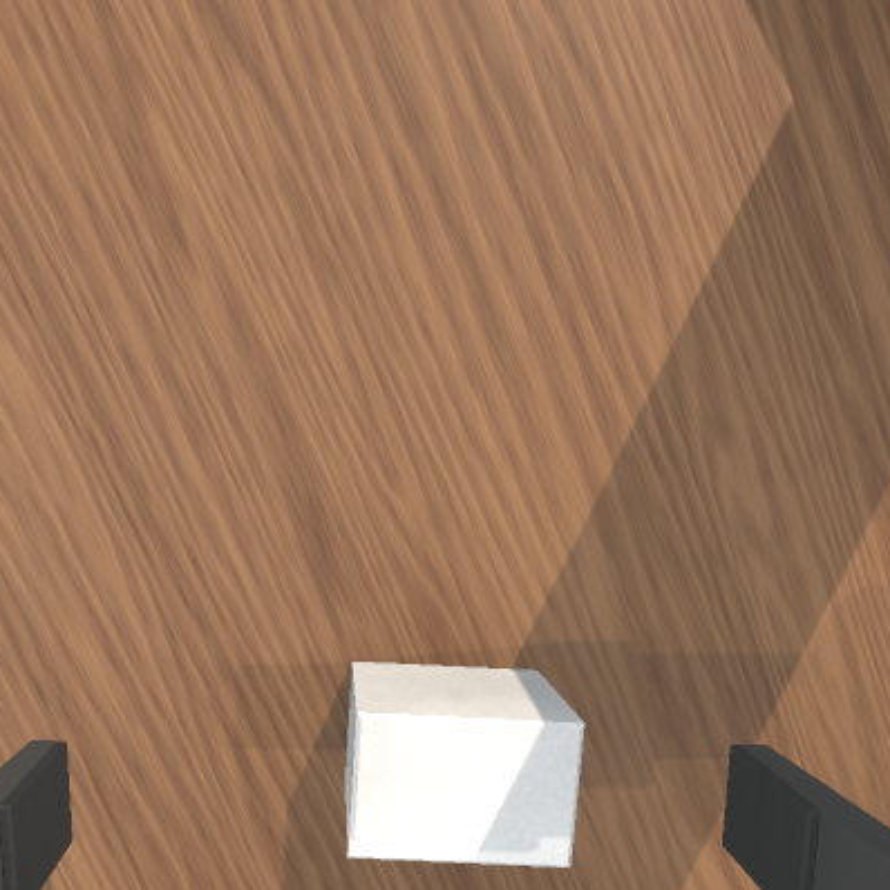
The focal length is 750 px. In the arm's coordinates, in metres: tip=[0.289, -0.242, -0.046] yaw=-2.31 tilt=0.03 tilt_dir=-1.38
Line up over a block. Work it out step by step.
Block: pixel (461, 765)
Where the gripper would land: (393, 776)
Error right in the image ≈ 0.011 m
Error up in the image ≈ 0.002 m
Image right, in the arm's axes = (cos(yaw), sin(yaw)) = (cos(-2.31), sin(-2.31)) = (-0.674, -0.739)
Image up, in the arm's axes = (-sin(yaw), cos(yaw)) = (0.739, -0.674)
Move = error right * image right + error up * image up = 0.011 * (-0.674, -0.739) + 0.002 * (0.739, -0.674) = (-0.006, -0.009) m
Goal = tip + move = (0.289, -0.242) + (-0.006, -0.009) = (0.283, -0.251) m
Distance to move = sqrt((-0.006)^2 + (-0.009)^2) = 0.011 m
Already lined up (within 0.02 m)? 0.011 < 0.02, so yes
